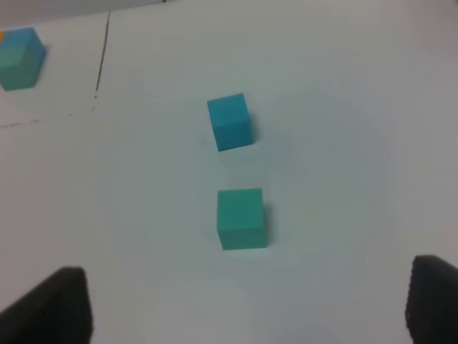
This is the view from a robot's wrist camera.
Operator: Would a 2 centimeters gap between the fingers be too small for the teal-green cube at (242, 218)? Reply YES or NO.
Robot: YES.
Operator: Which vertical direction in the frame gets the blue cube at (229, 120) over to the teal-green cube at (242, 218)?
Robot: Down.
